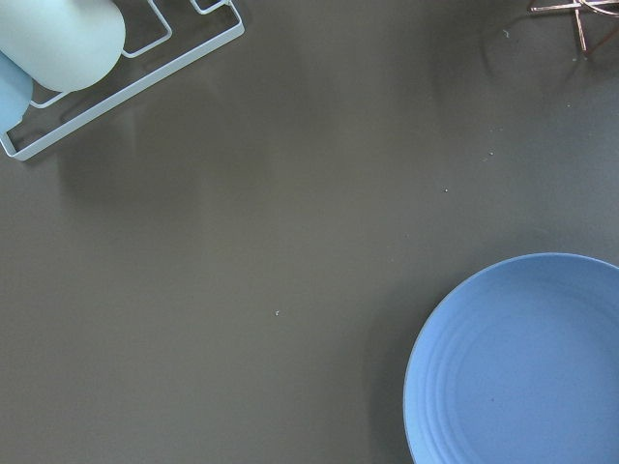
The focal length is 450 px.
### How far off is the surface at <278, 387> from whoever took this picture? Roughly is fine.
14 inches.

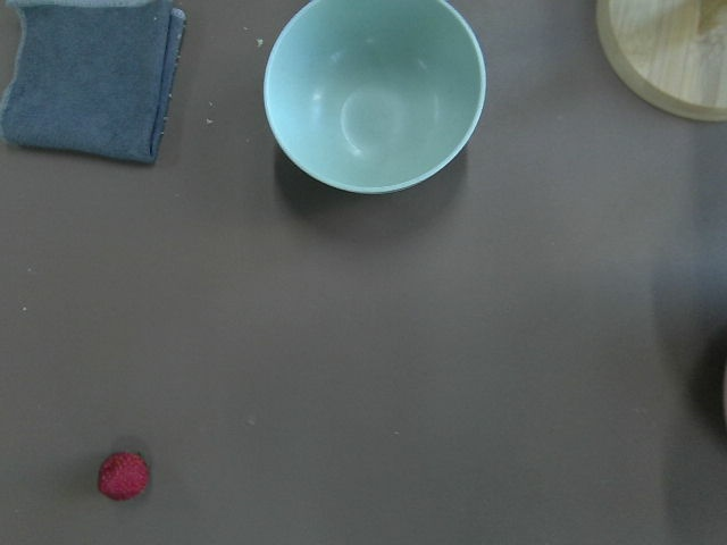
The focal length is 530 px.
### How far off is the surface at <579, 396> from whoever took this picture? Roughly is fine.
13 inches.

